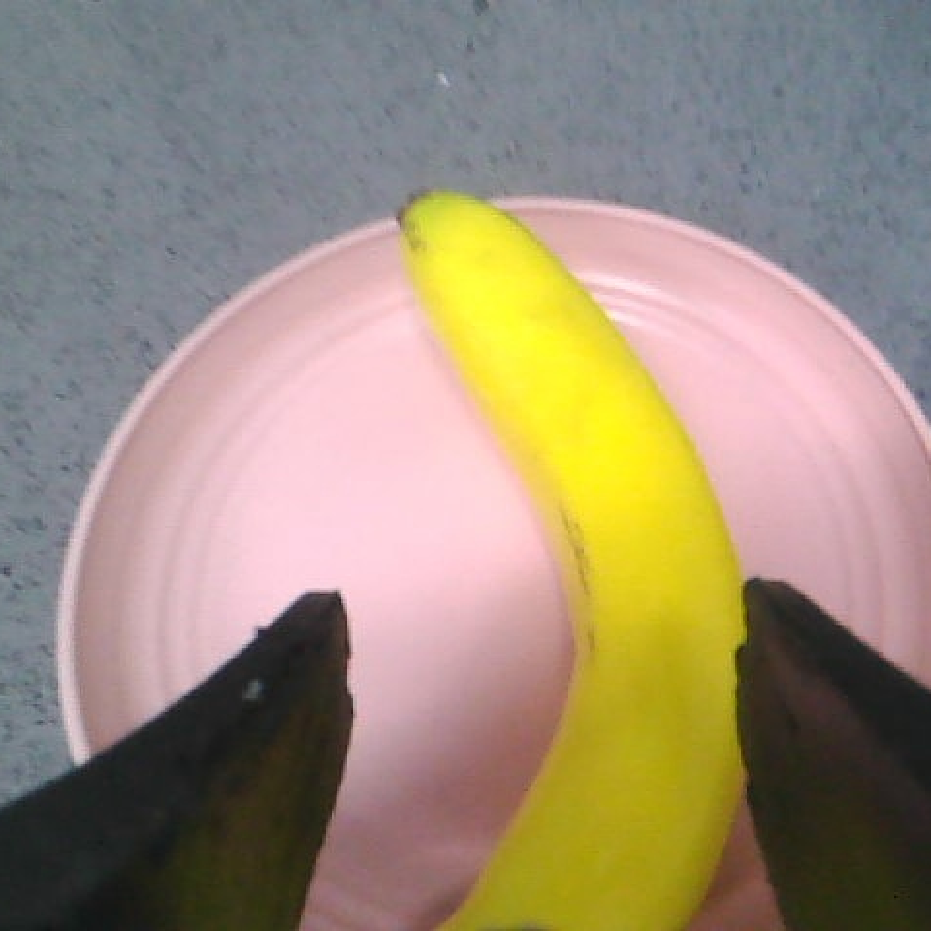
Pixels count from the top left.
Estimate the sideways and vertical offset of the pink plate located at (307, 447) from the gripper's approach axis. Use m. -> 0.06 meters left / 0.02 meters down
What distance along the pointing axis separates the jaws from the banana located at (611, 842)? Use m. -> Approx. 0.03 meters
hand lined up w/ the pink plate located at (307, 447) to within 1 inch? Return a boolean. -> False
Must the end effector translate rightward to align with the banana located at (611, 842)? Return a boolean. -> True
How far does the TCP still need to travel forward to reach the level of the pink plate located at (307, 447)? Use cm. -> Approx. 14 centimeters
